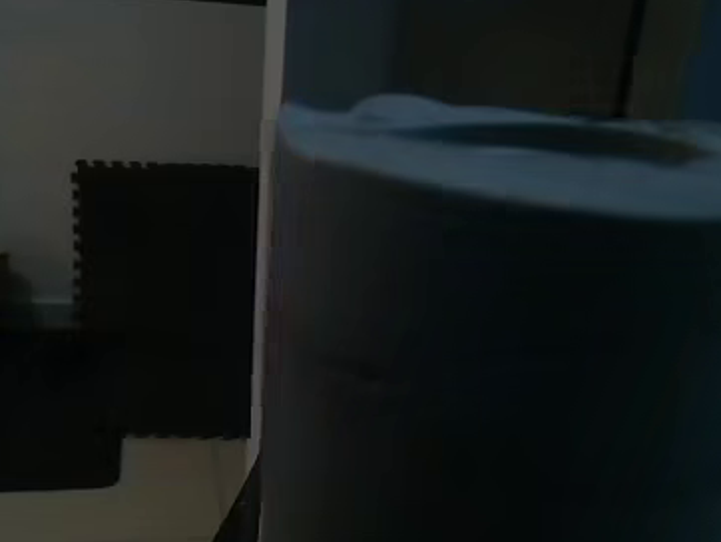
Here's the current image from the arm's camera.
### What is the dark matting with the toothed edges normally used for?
Covering and cushioning a floor

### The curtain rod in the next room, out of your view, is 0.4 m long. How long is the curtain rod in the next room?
0.4 m

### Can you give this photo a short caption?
Dim close-up of a rounded object, dark matting beyond

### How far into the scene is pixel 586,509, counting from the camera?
Around 7.3 centimeters.

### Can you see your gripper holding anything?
No, no grip is clearly visible

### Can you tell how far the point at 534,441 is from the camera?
Around 7.1 centimeters.

